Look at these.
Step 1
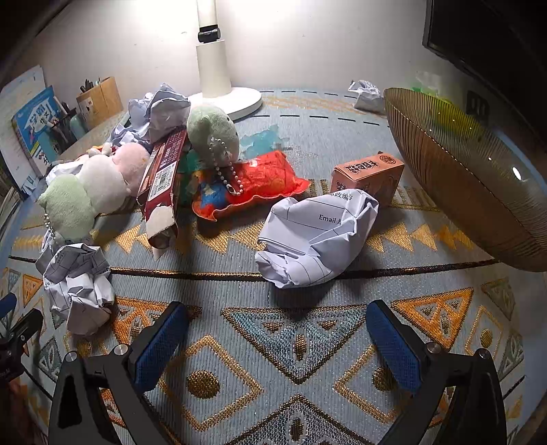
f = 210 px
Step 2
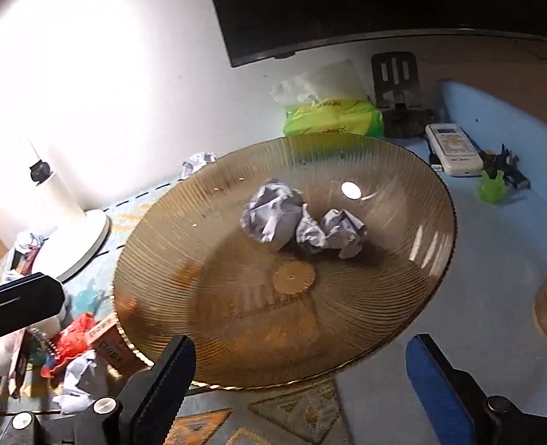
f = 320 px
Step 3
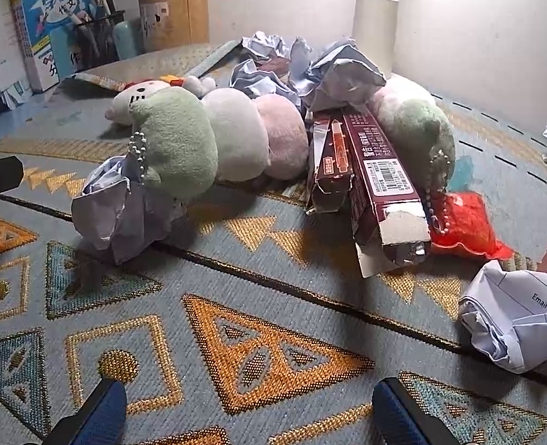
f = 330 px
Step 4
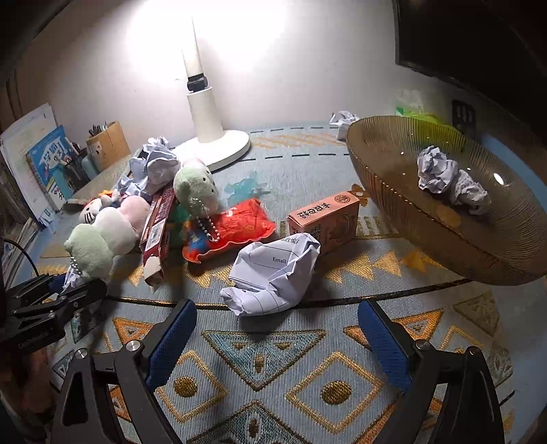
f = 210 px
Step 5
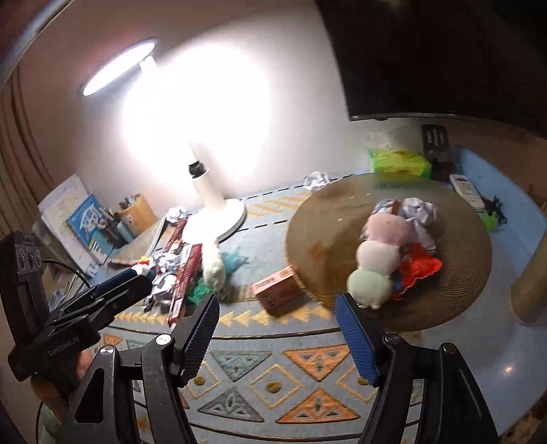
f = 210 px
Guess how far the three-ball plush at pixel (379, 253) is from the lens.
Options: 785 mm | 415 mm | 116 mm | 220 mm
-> 220 mm
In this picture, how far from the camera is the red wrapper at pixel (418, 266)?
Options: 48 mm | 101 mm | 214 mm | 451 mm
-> 214 mm
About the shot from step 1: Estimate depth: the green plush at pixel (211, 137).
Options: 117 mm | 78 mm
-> 117 mm
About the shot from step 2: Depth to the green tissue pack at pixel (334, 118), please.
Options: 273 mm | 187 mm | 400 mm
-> 400 mm
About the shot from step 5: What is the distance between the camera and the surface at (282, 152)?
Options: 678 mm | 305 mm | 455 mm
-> 455 mm
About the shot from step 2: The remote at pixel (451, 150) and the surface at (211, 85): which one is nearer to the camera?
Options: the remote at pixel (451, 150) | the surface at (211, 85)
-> the remote at pixel (451, 150)
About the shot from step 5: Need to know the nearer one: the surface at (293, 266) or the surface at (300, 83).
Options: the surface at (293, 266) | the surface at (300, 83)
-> the surface at (293, 266)
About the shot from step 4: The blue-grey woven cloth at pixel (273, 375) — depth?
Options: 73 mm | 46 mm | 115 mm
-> 115 mm
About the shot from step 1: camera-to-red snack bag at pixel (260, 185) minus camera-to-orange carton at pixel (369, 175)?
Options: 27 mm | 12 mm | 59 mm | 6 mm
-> 27 mm
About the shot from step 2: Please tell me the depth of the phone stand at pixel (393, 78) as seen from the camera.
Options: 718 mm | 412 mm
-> 412 mm
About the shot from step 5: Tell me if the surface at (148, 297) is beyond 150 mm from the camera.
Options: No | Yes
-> Yes
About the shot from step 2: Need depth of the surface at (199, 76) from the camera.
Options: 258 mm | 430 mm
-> 430 mm
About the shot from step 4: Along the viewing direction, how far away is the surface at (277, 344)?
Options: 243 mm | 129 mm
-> 129 mm
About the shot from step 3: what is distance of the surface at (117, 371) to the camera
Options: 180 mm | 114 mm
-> 114 mm
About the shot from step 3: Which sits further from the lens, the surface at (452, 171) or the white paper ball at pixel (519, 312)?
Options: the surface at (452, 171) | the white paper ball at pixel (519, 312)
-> the surface at (452, 171)
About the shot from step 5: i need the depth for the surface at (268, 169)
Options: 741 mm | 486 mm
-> 486 mm
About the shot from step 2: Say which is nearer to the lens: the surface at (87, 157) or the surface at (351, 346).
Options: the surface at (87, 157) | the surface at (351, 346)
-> the surface at (351, 346)
